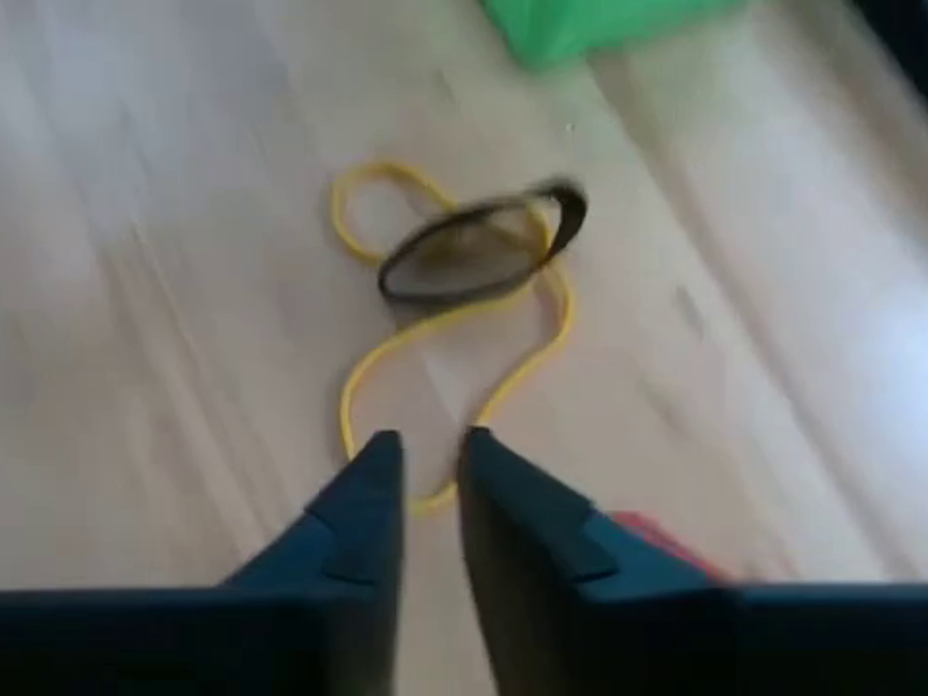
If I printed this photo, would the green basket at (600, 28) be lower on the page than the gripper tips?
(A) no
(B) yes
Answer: (A)
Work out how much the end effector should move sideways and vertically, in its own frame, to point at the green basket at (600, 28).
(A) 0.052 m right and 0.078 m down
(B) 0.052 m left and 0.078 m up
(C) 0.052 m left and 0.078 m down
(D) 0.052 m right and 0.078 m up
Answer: (D)
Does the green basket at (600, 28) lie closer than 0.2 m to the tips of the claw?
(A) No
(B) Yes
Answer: (B)
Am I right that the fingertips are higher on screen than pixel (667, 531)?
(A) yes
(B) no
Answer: (A)
